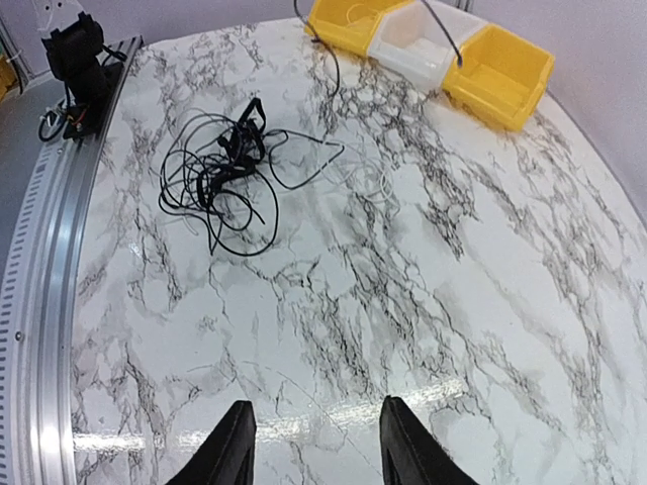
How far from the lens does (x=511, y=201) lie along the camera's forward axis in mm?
348

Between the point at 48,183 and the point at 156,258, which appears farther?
the point at 48,183

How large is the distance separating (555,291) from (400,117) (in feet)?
0.905

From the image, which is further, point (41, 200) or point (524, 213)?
point (41, 200)

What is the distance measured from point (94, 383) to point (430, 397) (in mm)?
290

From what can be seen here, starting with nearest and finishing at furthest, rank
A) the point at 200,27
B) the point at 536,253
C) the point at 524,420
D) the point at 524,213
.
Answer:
the point at 524,420 < the point at 536,253 < the point at 524,213 < the point at 200,27

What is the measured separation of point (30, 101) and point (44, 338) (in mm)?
529

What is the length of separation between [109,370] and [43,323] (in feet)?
0.347

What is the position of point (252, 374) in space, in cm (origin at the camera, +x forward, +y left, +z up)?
(26.2, 5.0, -10.7)

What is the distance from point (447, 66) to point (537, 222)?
0.759ft

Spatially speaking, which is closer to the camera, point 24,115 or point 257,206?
point 257,206

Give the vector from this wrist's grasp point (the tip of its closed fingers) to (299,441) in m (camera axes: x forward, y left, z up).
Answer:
(0.141, 0.013, -0.101)

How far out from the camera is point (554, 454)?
0.213m

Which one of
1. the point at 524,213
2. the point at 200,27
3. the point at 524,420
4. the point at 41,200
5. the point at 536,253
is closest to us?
the point at 524,420

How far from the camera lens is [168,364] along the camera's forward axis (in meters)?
0.264

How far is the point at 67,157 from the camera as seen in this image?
0.402m

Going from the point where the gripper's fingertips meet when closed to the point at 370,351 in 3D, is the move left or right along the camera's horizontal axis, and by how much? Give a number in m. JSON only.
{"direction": "right", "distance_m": 0.044}

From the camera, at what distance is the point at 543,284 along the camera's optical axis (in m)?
0.296

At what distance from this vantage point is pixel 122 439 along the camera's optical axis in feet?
0.749

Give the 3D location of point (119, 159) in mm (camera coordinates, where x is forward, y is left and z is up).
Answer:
(390, 250, 103)

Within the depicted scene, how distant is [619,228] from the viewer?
329 millimetres

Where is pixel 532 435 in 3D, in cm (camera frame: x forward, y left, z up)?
(22.4, -18.5, -16.7)

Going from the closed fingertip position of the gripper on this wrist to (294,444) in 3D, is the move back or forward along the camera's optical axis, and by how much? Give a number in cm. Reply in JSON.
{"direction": "forward", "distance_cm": 14.0}

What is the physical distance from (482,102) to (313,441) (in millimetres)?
421

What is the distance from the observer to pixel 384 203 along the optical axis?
0.346m

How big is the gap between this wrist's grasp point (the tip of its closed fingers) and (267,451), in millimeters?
179

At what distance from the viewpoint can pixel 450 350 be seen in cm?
26.9
